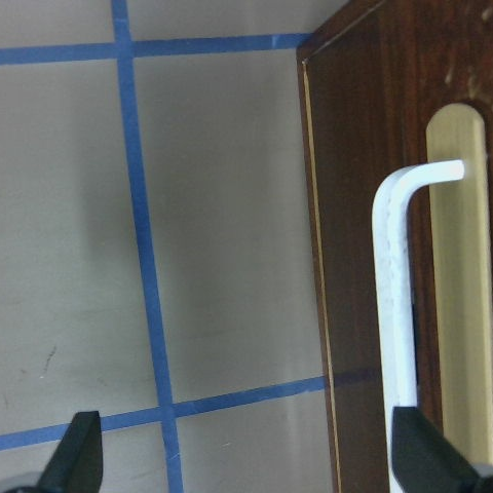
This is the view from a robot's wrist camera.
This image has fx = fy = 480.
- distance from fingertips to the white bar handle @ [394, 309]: 7.2cm
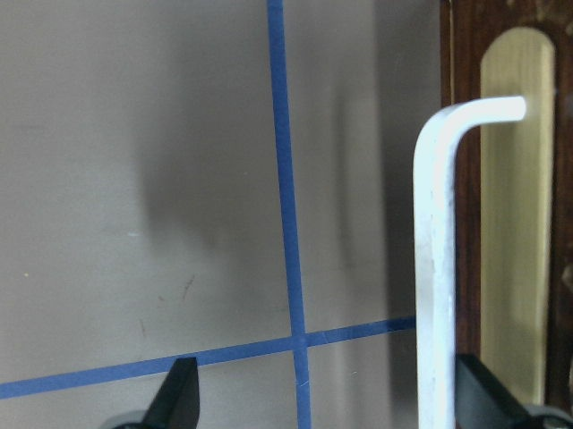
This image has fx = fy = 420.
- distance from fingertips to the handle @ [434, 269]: 5.7cm
